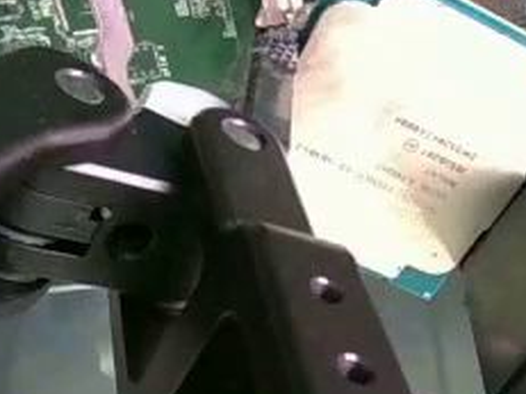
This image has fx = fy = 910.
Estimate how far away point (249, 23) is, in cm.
24.8
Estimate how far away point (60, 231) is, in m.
0.105
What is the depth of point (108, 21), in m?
0.185
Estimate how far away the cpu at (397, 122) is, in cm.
15.6
